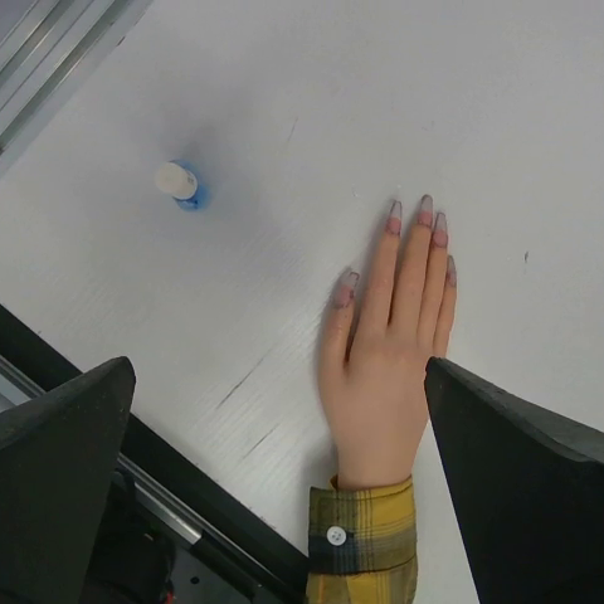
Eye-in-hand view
Going sideways from the left border of the picture to the nails at (422, 220), would the path cross the small white-capped blue bottle at (178, 184)'s horizontal position? Answer in JSON. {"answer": "yes"}
Of the small white-capped blue bottle at (178, 184) and the nails at (422, 220), how many sit further left in the photo than the nails at (422, 220): one or none? Answer in JSON. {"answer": "one"}
